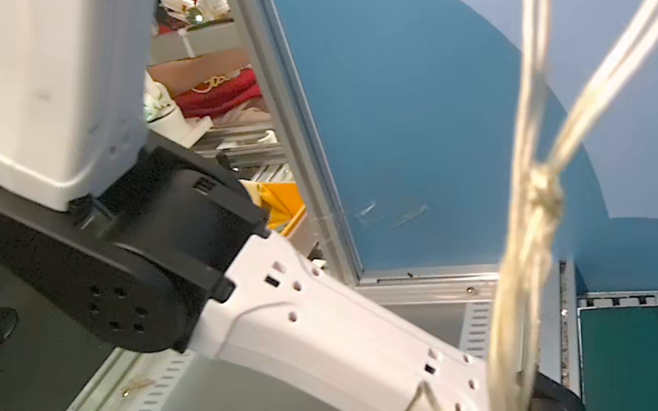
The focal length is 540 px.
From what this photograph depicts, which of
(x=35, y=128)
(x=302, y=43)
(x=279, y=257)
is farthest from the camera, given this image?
(x=302, y=43)

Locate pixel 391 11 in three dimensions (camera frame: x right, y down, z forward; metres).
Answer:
(0.067, -0.181, 0.550)

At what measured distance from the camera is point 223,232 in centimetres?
29.8

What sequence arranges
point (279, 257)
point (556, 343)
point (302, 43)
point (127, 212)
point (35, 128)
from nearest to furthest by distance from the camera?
point (35, 128) → point (127, 212) → point (279, 257) → point (556, 343) → point (302, 43)

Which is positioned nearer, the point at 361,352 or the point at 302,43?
the point at 361,352

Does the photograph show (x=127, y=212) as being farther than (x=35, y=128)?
Yes

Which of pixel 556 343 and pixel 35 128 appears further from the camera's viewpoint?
pixel 556 343

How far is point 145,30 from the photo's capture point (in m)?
0.24

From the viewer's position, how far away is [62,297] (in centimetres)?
28.6

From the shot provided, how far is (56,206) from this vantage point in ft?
0.87

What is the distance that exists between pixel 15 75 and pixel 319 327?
0.16 metres

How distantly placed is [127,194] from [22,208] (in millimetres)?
41

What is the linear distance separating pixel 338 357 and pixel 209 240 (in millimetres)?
87

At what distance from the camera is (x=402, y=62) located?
572 millimetres

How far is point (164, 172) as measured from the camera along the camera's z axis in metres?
0.30

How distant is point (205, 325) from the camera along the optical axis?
0.29 m

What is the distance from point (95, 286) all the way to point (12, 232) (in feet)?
0.12

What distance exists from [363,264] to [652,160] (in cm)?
38.5

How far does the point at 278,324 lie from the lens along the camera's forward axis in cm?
28.9

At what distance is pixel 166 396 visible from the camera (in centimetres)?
70.8

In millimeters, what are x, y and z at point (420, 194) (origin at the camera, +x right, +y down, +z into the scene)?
(115, -13, 650)

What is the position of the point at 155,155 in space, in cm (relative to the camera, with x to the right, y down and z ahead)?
(-8.4, -2.3, 30.6)

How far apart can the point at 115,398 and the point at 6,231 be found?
0.52m
